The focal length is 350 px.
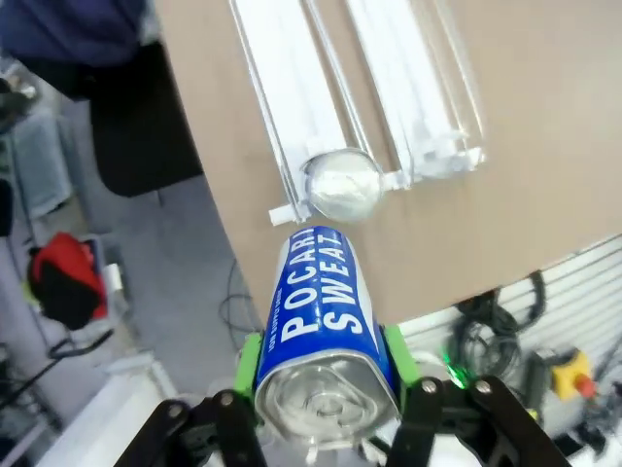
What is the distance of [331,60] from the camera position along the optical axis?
33.6 cm

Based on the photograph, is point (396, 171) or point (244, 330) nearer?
point (396, 171)

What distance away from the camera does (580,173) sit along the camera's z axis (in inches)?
14.37

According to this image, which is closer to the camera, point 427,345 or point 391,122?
point 391,122

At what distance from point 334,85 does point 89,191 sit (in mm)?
1393

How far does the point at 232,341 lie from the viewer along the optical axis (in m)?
1.44

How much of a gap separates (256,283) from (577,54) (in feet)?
1.71

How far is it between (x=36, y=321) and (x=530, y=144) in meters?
1.96

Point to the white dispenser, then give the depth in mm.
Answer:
(389, 79), 338 mm

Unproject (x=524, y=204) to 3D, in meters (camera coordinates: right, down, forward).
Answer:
(0.253, -0.057, 0.377)

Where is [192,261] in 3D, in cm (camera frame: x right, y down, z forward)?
(-50.3, 4.0, 135.7)

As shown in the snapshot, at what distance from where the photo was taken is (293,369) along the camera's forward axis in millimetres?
107

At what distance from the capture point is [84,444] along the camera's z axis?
94.5 centimetres

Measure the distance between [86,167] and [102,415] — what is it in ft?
3.46

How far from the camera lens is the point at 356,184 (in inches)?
9.08

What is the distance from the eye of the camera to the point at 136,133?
33.04 inches

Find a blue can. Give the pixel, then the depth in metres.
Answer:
(325, 302), 0.130 metres

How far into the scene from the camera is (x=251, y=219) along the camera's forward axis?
15.01 inches

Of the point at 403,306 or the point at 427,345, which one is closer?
the point at 403,306
